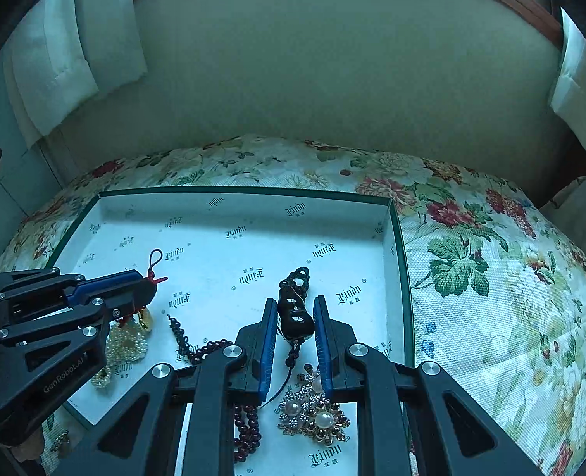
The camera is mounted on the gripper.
Operator: Kindly provide the distance between the dark carved pendant at (295,315) and the floral cushion at (467,258).
Robot: About 6.7 inches apart.
Operator: How far apart are the spot at pixel (436,69) and the spot at pixel (382,387) in real space, point to point?
Robot: 17.1 inches or so.
Operator: Identify the one closer to the camera: the spot at pixel (231,356) or the floral cushion at (467,258).
Robot: The spot at pixel (231,356), I think.
Operator: In this picture, how far from the camera is the dark carved pendant at (295,315)?
Robot: I'd estimate 4.5 inches.
Operator: Measure the spot at pixel (307,327) to the spot at pixel (226,312), straight line.
Robot: They're about 2.7 inches apart.
